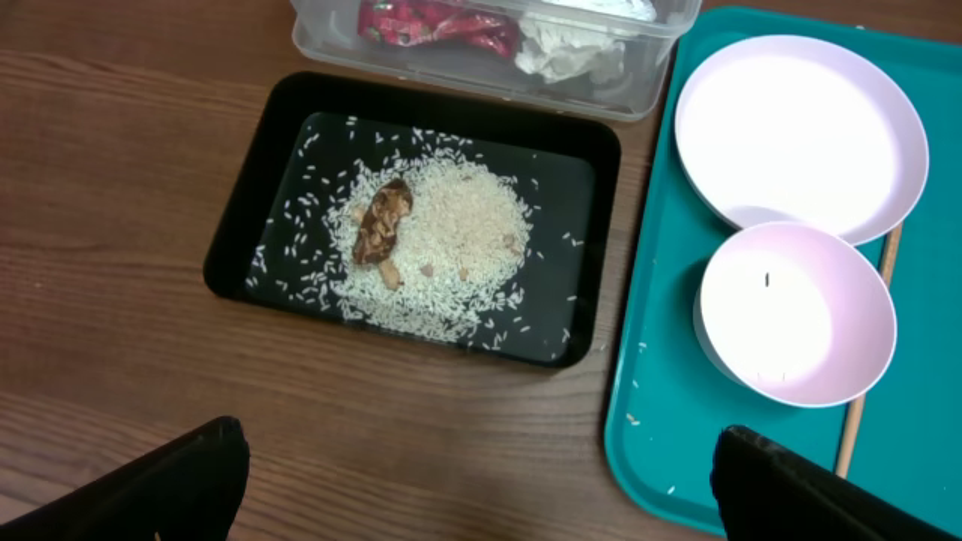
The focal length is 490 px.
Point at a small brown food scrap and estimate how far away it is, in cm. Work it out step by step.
Pixel: (388, 209)
Endpoints: (364, 263), (401, 181)
Span in the image = √((401 − 364)² + (263 − 181)²) = 90 px
Real span ≈ 6.9 cm
Depth = focal length × real span ÷ span in the image = 490 × 6.9 ÷ 90 = 37.6 cm
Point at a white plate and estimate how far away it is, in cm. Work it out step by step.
Pixel: (800, 132)
Endpoints: (675, 117), (927, 155)
Span in the image = √((927 − 675)² + (155 − 117)²) = 255 px
Real span ≈ 18.6 cm
Depth = focal length × real span ÷ span in the image = 490 × 18.6 ÷ 255 = 35.7 cm
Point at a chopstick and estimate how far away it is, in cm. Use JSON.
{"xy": [847, 459], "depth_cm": 32.0}
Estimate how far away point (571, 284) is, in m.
0.362
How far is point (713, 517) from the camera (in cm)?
31.0
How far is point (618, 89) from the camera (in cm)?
38.9
